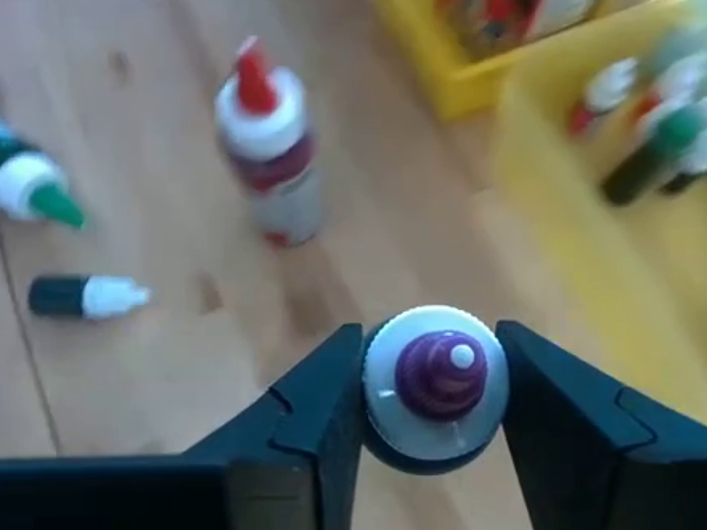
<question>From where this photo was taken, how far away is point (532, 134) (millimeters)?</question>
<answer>220 millimetres.</answer>
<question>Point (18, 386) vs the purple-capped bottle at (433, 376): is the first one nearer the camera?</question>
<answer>No.</answer>
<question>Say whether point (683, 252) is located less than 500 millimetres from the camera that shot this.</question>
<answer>Yes.</answer>
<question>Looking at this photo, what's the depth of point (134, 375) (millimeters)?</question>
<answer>240 millimetres.</answer>
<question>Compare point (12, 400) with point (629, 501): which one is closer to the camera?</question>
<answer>Point (629, 501).</answer>
